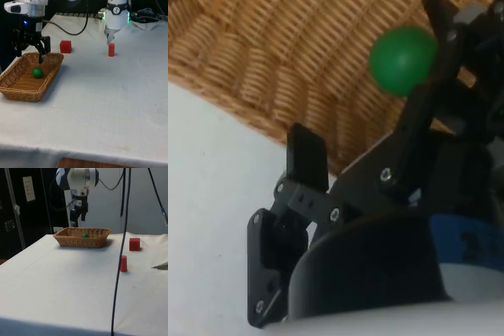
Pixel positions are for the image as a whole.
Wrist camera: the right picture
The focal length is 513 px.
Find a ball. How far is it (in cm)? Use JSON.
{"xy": [402, 58], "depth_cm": 30.8}
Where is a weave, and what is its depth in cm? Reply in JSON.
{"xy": [247, 13], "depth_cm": 34.3}
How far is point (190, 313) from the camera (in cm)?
49.7
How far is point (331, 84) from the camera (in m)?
0.363
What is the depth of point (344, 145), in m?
0.345
